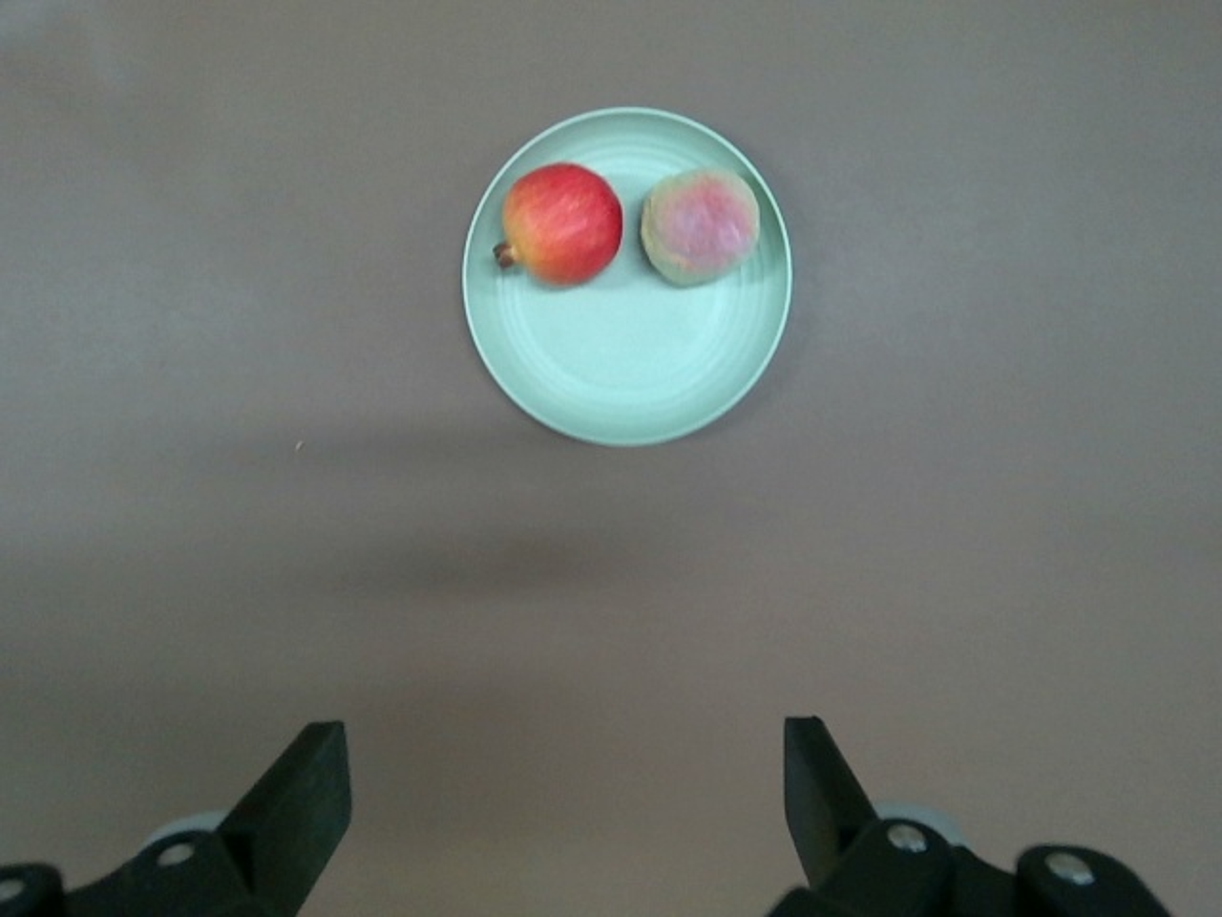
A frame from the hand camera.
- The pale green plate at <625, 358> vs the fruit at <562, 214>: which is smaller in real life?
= fruit
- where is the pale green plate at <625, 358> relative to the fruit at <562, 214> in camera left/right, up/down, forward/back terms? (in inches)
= right by 1.6; down by 3.2; forward by 2.6
